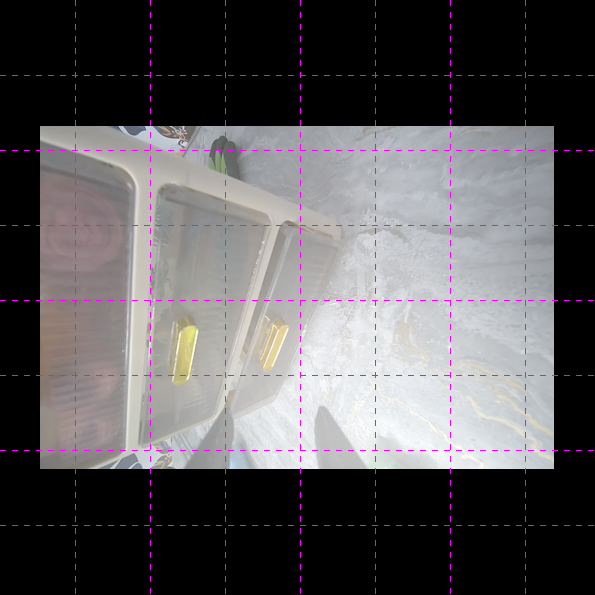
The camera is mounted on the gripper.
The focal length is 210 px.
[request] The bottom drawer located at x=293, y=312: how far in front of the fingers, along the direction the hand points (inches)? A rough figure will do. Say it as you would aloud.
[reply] four inches
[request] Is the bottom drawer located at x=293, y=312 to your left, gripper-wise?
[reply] no
